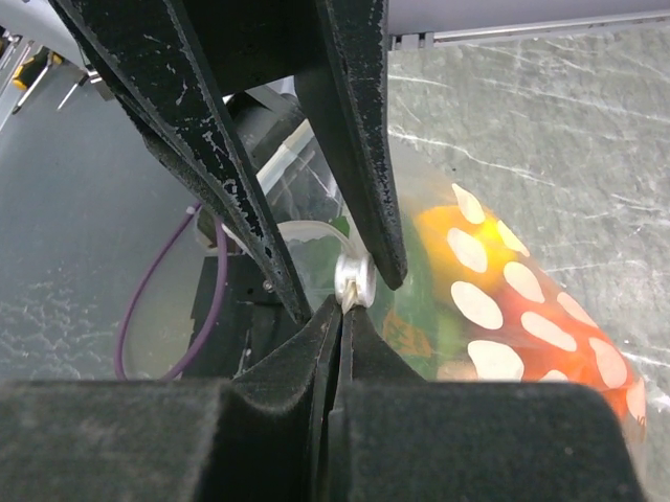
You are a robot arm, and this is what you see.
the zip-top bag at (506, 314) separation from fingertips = 92 mm
